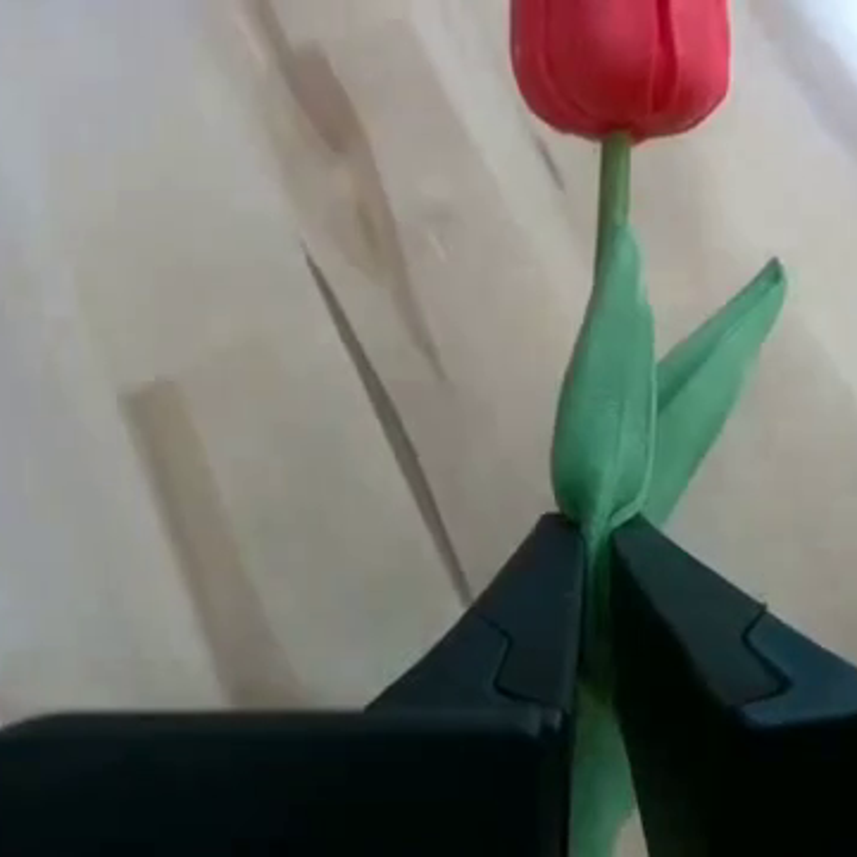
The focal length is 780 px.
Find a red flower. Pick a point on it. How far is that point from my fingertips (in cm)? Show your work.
Where the fingertips would meet: pixel (607, 552), depth ≈ 10.9 cm
Red flower: pixel (622, 60), depth ≈ 10.6 cm
Forward = object depth - fingertip depth = 10.6 - 10.9 = -0.3 cm
Right of the fingertips ≈ 0.2 cm
Down from the fingertips ≈ -6.8 cm
Straight-line distance = sqrt(forward^2 + right^2 + down^2) = sqrt((-0.3)^2 + 0.2^2 + (-6.8)^2) = 6.8 cm
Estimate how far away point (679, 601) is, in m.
0.077
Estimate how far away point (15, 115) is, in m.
0.168
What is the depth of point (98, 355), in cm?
15.1
